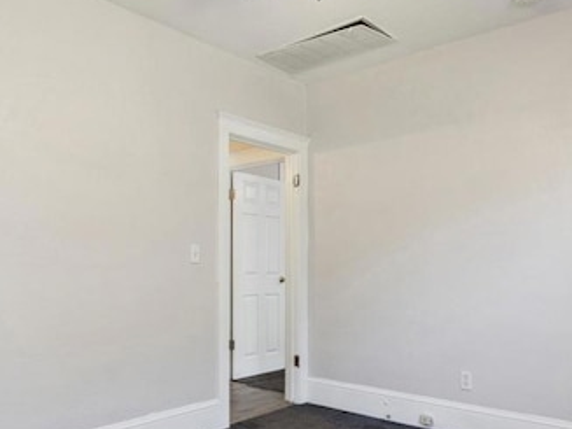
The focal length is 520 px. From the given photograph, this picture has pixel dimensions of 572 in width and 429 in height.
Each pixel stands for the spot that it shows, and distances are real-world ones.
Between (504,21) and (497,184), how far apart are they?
3.28 feet

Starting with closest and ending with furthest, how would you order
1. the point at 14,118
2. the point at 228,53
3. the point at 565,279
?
the point at 14,118, the point at 565,279, the point at 228,53

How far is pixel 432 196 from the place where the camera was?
12.2 ft

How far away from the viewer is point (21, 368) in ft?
8.36

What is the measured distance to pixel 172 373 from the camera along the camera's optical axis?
3261mm

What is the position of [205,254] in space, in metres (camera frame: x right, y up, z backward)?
(-0.55, -0.28, -3.55)

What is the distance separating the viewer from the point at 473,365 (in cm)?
342

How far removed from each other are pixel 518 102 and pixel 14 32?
2.93 m

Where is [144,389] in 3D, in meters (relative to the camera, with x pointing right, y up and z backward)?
(-0.87, -1.07, -3.10)

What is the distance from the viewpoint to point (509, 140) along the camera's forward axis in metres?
3.44

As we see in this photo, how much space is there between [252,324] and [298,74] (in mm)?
2485

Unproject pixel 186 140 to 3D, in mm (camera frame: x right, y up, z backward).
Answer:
(-664, 474, -3495)

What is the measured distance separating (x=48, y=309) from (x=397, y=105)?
2750 mm

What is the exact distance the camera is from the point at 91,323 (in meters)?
2.87

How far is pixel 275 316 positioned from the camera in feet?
18.2

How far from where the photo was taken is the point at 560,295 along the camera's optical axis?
3.15 meters

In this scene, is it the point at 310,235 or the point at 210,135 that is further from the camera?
the point at 310,235

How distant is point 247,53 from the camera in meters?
3.84

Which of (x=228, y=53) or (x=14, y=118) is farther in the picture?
(x=228, y=53)

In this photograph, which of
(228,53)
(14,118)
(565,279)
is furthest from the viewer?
(228,53)

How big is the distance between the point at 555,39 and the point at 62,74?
9.44 feet

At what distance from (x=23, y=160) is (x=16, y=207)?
0.25m

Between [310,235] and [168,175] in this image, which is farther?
[310,235]
